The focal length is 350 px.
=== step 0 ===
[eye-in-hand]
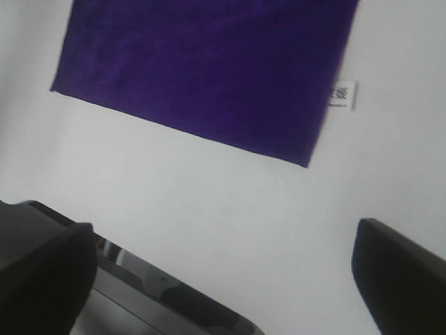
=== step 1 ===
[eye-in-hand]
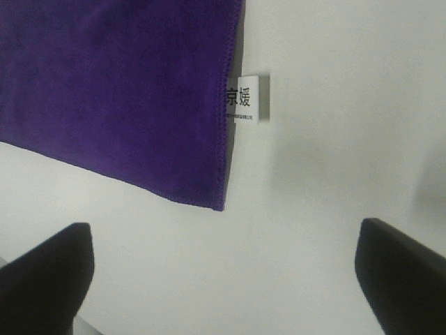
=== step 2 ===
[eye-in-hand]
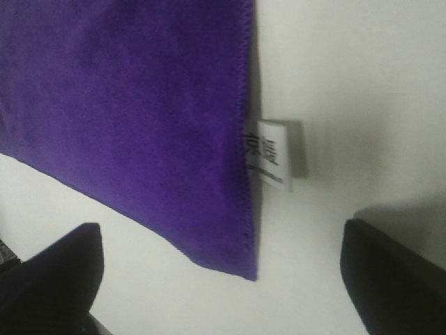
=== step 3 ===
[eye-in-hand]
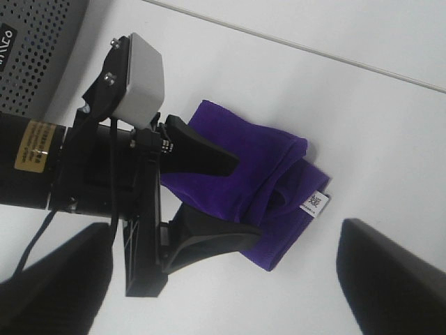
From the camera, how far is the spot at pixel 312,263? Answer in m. 0.362 metres
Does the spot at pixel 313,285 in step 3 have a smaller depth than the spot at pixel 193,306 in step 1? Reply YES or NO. NO
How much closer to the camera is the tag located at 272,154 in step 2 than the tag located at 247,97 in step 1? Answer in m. 0.055 metres
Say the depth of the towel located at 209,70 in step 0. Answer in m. 0.337 metres
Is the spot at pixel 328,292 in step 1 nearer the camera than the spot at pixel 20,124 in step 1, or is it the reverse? the spot at pixel 328,292 in step 1
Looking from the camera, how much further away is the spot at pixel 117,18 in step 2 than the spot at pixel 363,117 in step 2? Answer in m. 0.045 metres
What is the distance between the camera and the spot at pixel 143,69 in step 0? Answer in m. 0.369 metres
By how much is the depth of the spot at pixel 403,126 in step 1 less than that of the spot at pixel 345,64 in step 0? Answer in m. 0.152 metres
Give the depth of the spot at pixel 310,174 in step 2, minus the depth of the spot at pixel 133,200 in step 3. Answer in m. -0.113 metres
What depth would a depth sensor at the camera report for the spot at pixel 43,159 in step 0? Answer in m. 0.423 metres
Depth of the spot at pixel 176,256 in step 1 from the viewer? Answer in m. 0.222 metres
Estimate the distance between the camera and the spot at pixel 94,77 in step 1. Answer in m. 0.232 metres
